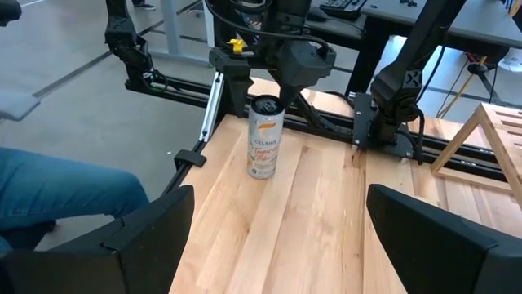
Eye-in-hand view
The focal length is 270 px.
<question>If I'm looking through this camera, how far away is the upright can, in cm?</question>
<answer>43.0 cm</answer>
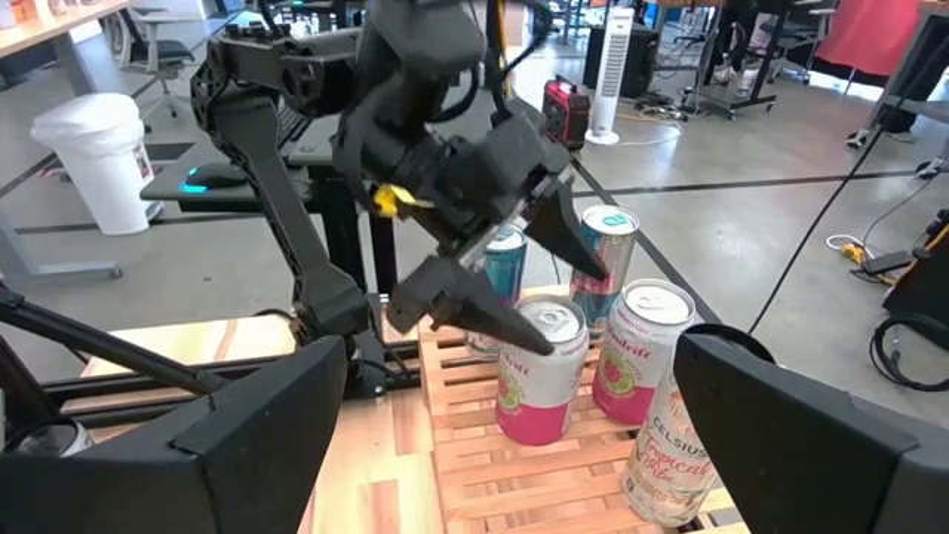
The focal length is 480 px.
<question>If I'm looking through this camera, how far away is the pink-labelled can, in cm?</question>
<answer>34.8 cm</answer>
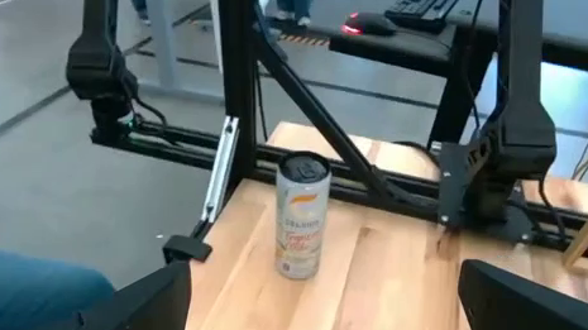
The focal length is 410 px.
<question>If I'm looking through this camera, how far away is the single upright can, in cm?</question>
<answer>43.3 cm</answer>
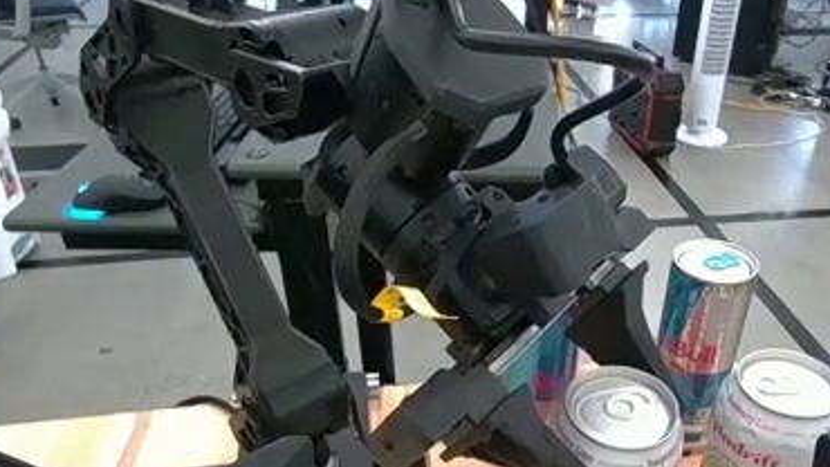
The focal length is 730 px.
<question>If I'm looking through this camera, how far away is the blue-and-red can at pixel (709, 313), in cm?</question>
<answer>44.1 cm</answer>
